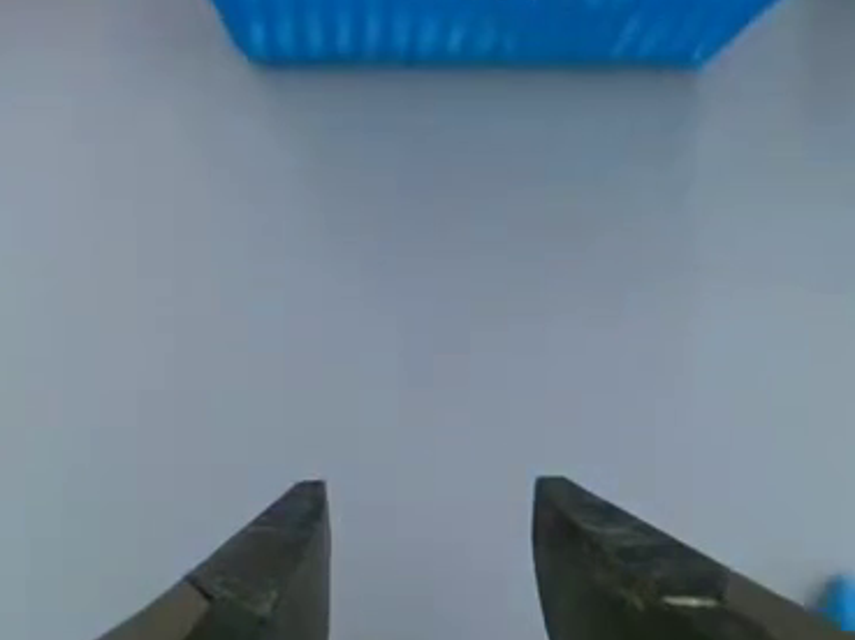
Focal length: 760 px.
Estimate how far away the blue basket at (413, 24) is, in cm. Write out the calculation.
Physical size ≈ 11.9 cm
Opposite edges: (225, 24), (747, 24)
Size in pixels = 747 − 225 = 522 px
Distance = focal length × physical size / size in pixels = 760 × 11.9 / 522 = 17.3 cm
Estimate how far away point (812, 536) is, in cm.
17.0
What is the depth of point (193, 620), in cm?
6.5
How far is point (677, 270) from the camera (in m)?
0.187
